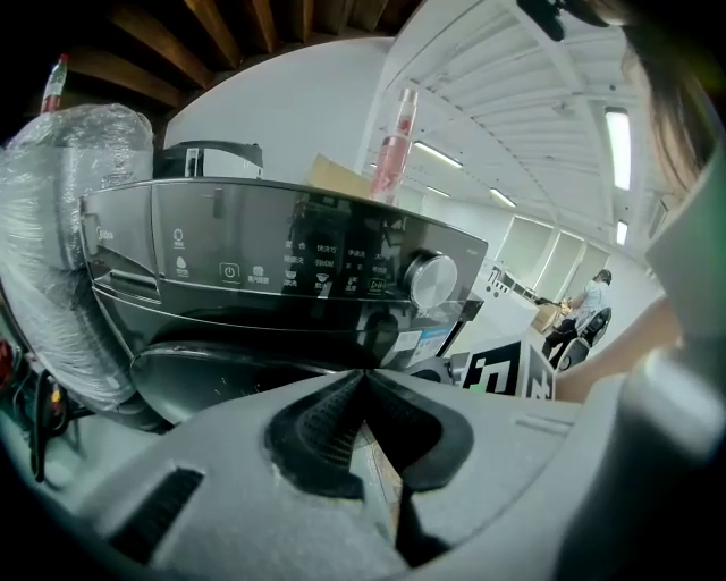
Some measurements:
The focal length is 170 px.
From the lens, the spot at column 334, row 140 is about 116.1 centimeters away.
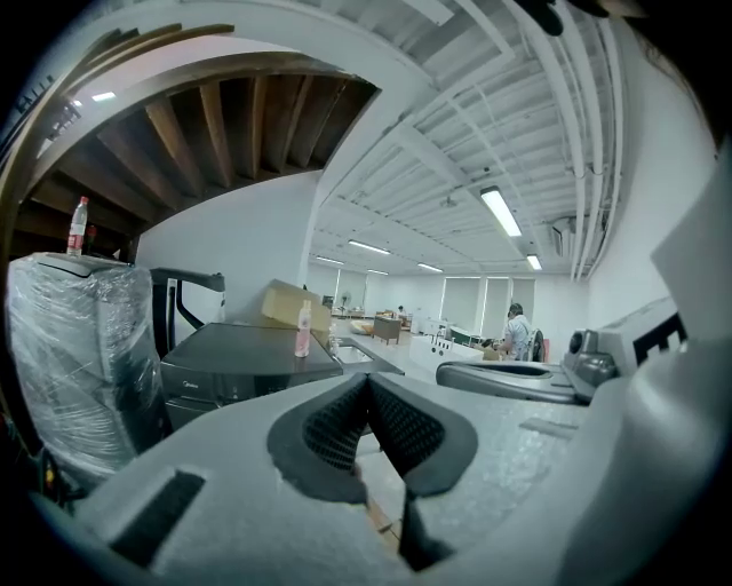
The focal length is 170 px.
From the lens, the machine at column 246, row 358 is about 49.7 centimeters away.
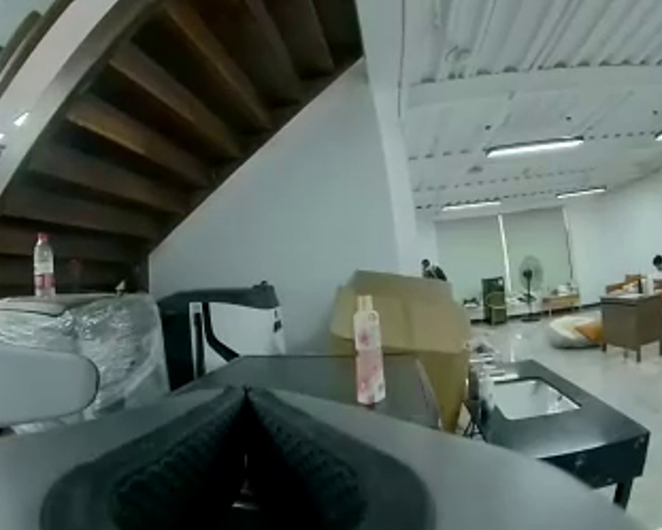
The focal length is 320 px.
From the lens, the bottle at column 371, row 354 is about 66.1 centimeters away.
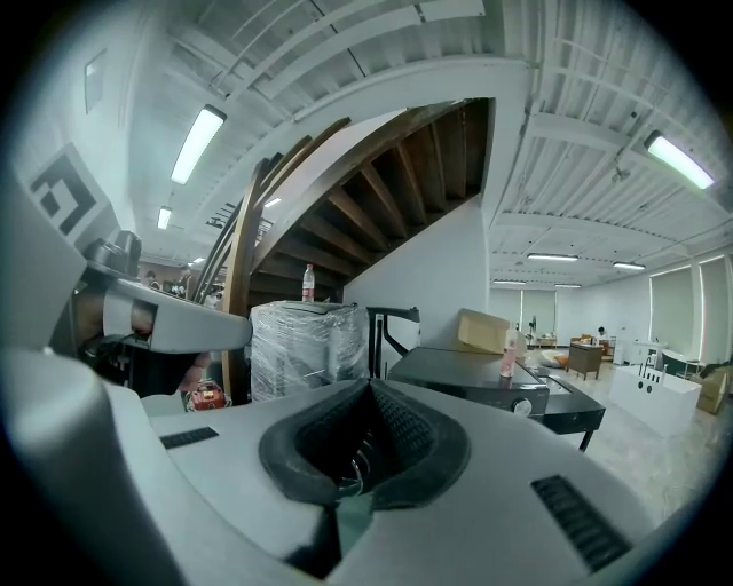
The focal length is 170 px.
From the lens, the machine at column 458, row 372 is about 62.8 centimeters away.
